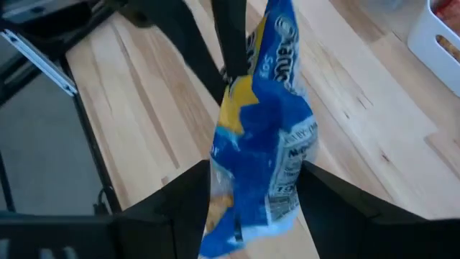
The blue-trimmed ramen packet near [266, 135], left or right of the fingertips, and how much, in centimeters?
Right by 0.3 centimeters

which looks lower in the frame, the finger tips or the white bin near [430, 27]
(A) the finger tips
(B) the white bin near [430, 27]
(A) the finger tips

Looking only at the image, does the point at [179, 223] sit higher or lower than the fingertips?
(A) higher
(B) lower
(B) lower

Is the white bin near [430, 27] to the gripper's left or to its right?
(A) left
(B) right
(B) right

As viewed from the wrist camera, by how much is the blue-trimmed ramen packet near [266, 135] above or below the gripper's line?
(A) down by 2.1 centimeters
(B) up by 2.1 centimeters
(B) up by 2.1 centimeters

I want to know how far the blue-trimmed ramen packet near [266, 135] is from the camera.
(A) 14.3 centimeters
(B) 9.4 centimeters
(B) 9.4 centimeters

